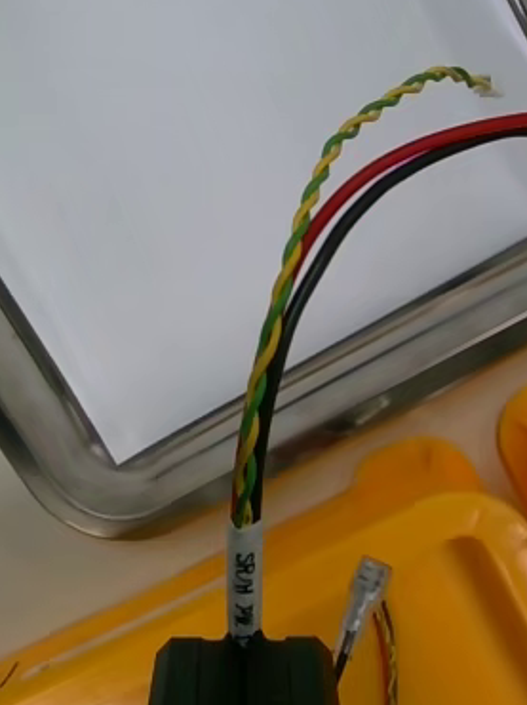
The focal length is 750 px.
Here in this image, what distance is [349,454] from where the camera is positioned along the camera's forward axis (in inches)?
11.92

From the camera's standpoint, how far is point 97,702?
0.845 feet

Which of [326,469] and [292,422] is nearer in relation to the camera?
[292,422]

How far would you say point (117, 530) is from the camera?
0.921ft

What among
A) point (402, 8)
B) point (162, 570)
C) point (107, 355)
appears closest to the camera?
point (402, 8)

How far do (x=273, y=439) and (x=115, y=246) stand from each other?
0.092 meters

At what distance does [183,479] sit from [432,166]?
147 mm

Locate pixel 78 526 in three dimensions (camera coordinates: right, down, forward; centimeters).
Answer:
(-6.8, 6.4, 28.1)

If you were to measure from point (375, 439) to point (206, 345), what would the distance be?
0.076m

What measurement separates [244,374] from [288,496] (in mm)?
55

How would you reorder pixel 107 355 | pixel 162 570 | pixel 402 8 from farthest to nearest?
pixel 162 570 > pixel 107 355 > pixel 402 8

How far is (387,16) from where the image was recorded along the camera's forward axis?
0.840 feet

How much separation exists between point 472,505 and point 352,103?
142mm

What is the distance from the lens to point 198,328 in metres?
0.288

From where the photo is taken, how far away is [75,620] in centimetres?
32.9

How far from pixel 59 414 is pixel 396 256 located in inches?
5.57

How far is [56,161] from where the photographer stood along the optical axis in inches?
10.69

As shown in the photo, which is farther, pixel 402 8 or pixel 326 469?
pixel 326 469

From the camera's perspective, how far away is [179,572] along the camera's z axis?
0.321m

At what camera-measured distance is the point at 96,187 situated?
0.274m

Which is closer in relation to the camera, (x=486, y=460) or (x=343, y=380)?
(x=343, y=380)

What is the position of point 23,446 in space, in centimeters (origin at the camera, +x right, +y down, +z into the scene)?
(-8.7, 3.4, 27.3)

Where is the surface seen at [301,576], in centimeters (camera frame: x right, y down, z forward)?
(1.2, 7.0, 24.3)
